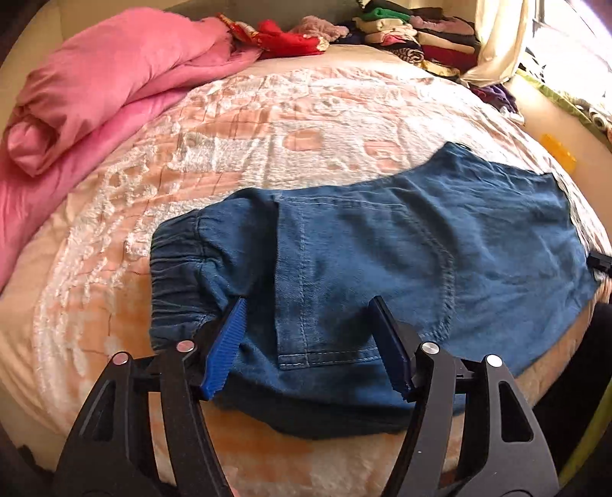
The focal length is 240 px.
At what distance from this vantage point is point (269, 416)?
0.100 m

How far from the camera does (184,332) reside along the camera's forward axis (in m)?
0.108

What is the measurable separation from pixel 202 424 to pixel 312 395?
0.067 metres

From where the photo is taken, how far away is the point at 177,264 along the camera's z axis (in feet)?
0.415

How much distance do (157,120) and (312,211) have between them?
459 millimetres

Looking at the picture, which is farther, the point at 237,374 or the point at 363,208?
the point at 363,208

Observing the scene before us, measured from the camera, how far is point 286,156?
240 millimetres

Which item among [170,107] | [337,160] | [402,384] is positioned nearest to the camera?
[402,384]

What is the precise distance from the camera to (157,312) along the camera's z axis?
112 millimetres

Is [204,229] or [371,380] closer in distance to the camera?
[371,380]

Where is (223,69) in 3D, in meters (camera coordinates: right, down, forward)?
(-0.249, -0.531, 0.539)

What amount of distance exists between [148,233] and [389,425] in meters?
0.236

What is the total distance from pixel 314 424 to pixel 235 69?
864mm

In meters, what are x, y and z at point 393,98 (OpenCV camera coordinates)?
(0.166, -0.275, 0.363)

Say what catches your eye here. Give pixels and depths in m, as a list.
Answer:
- bed [268,125]: 0.279 m

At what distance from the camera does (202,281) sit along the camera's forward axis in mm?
122

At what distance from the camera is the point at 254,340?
0.115m

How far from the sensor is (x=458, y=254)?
0.149m
